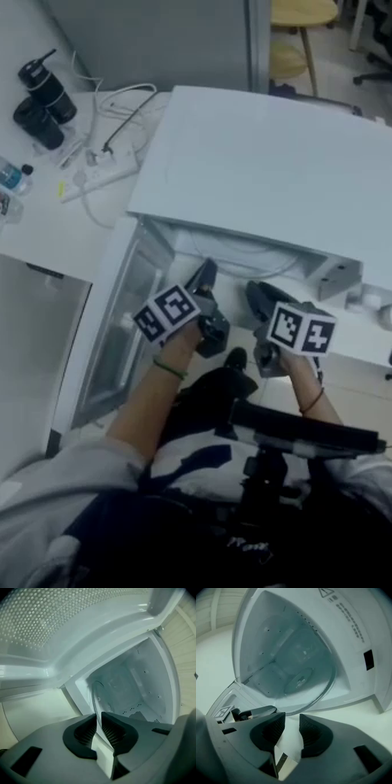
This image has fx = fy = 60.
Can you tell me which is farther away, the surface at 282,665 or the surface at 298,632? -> surface at 282,665
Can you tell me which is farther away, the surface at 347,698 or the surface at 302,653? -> surface at 302,653
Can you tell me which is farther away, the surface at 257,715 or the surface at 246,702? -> surface at 246,702
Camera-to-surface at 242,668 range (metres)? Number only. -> 0.139
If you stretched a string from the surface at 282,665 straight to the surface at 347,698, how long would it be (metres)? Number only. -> 0.387
